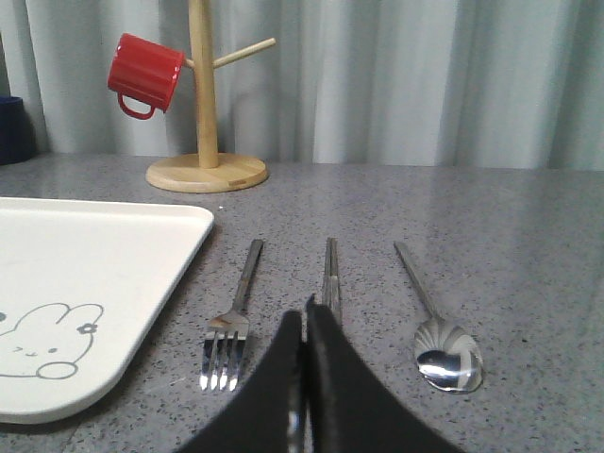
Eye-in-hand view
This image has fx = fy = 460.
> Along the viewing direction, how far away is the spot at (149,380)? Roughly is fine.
10in
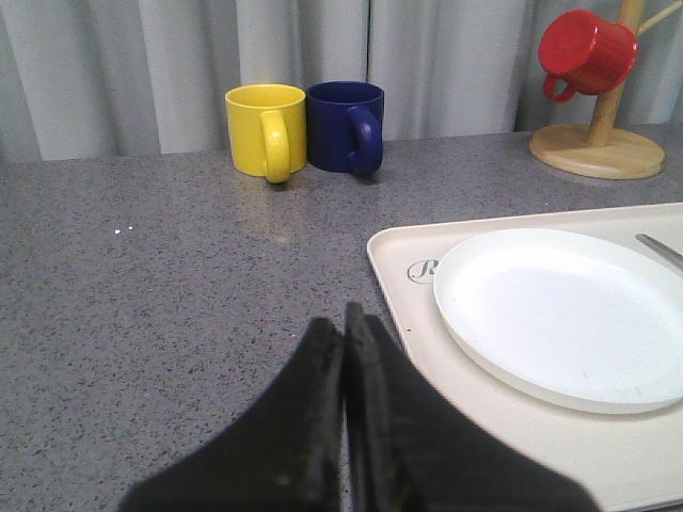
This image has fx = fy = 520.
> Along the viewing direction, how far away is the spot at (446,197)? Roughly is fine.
21in
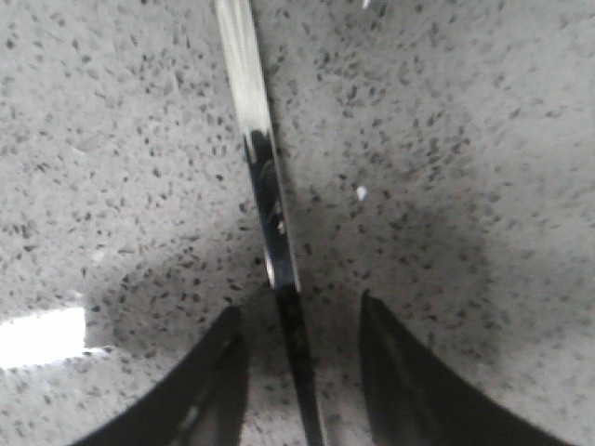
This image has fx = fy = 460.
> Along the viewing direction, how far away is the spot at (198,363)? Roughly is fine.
3in
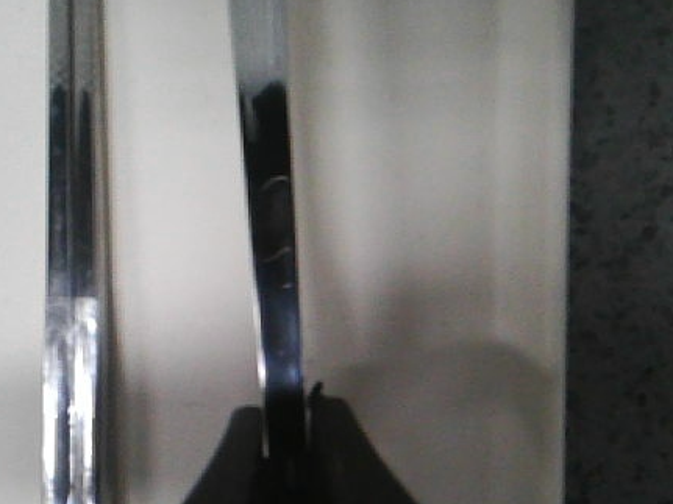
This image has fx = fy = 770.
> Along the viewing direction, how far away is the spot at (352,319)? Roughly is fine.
5in
